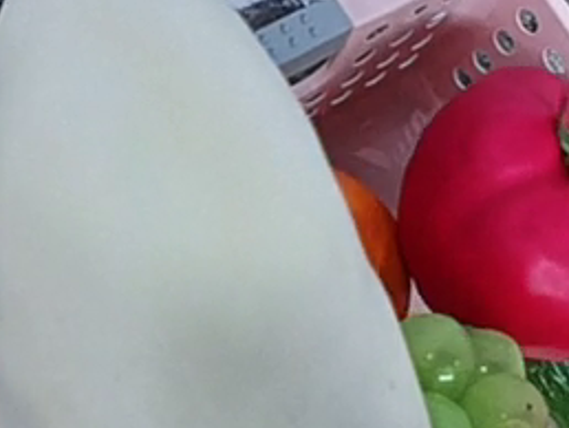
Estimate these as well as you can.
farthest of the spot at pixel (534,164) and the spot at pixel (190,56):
The spot at pixel (534,164)
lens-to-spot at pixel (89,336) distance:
7.6 cm
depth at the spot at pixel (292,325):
7.8 cm
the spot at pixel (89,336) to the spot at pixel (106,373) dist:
0.4 cm
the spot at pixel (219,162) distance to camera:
7.8 cm
